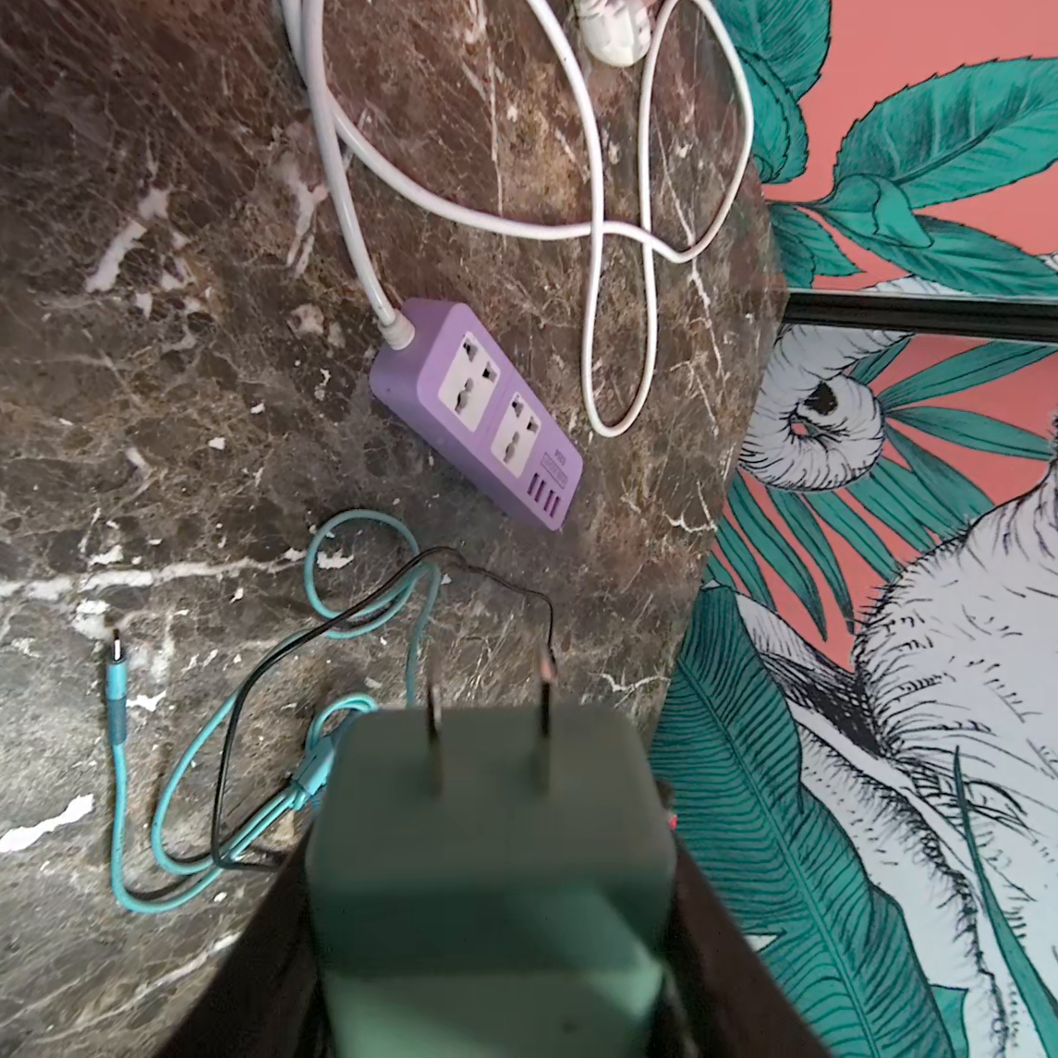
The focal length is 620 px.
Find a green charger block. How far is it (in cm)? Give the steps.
Pixel: (489, 847)
Edge pixels: (308, 882), (672, 882)
Apparent size = 672 - 308 = 364 px
True size ≈ 3.9 cm
Depth = focal length × true size / apparent size = 620 × 3.9 / 364 = 6.6 cm
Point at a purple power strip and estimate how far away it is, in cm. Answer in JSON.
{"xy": [445, 382], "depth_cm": 28.0}
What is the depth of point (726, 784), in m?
0.736
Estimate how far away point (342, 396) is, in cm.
27.5
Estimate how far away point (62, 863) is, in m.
0.220
